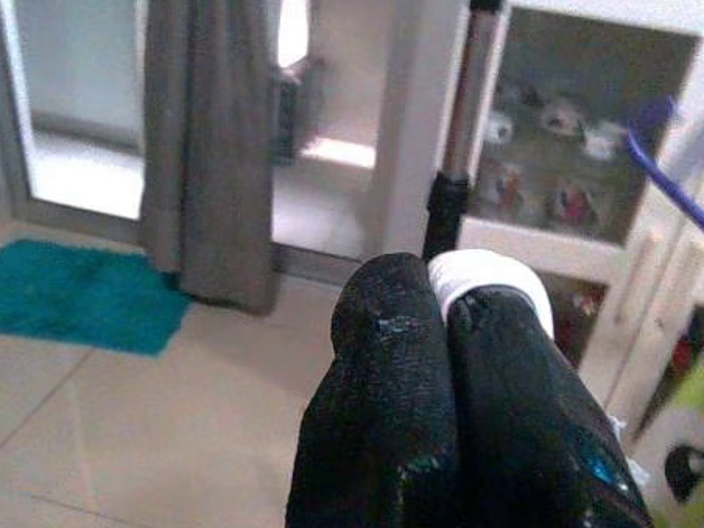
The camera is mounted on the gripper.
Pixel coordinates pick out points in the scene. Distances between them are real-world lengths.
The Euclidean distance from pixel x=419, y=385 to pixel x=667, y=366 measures 1.06 m.
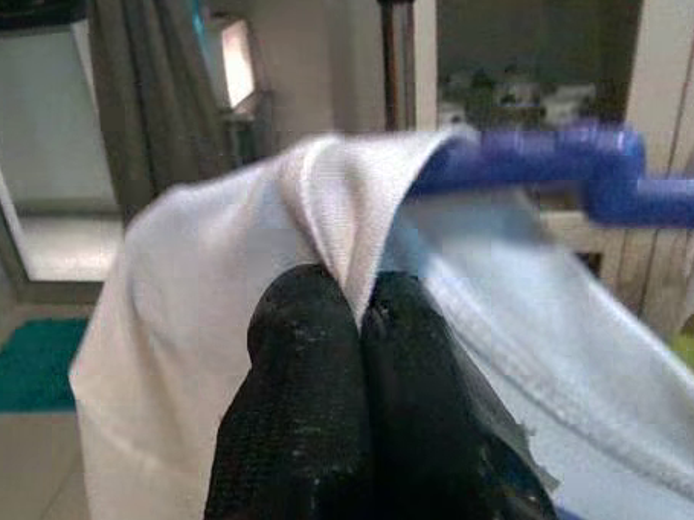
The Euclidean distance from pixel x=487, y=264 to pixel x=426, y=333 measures 0.05 m.
